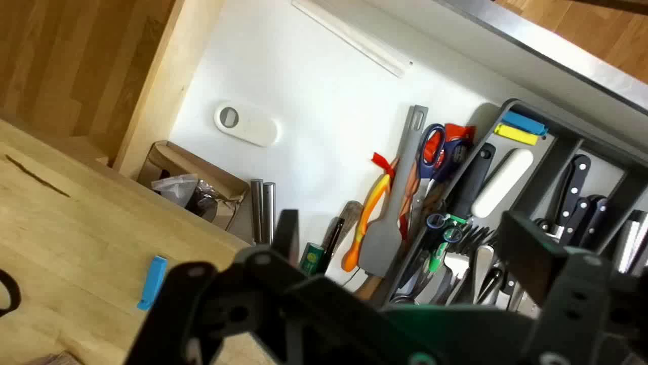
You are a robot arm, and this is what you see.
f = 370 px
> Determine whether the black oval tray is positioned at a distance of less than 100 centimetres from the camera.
I'd need a view that shows the black oval tray, and this one doesn't.
